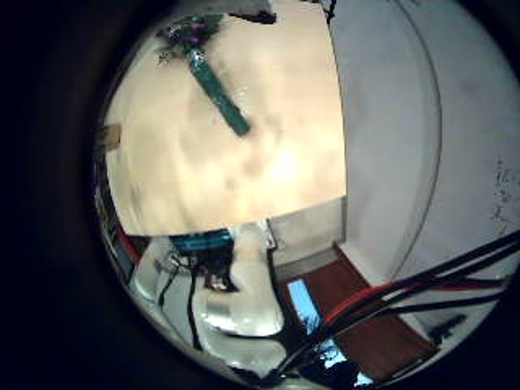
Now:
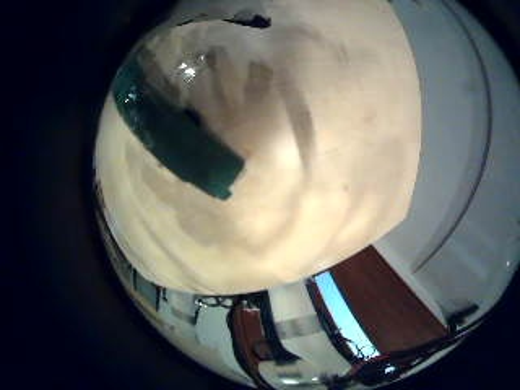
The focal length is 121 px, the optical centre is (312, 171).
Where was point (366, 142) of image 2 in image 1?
[299, 130]
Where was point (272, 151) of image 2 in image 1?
[260, 127]
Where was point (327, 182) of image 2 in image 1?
[279, 144]
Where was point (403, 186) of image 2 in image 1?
[332, 163]
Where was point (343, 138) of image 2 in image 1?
[288, 127]
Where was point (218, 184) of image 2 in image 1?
[242, 130]
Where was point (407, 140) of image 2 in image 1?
[328, 134]
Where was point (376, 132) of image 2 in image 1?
[304, 127]
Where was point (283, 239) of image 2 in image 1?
[256, 170]
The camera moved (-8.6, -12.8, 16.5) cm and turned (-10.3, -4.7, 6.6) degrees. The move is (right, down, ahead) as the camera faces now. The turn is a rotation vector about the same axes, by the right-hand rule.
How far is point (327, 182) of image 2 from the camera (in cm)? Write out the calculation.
Same point in image 1: (279, 144)
Lens distortion: small
Corrected for the turn = (279, 144) rotated by (10.3, 4.7, -6.6) degrees = (284, 124)
Disparity in y = 124 − 182 = -58 px
Pixels from centre = 124 − 171 = -47 px
Depth = (focal length × move down − pixels from centre × move ahead) / disparity = (121 × (-12.8) − (-47) × 16.5) / (-58) = (-1548.8 − (-775.5)) / (-58) = -773.3 / (-58) = 13.3 cm
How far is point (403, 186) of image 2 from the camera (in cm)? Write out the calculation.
Same point in image 1: (332, 163)
Lens distortion: too large to triangulate
Estimated depth ≈ 19.2 cm
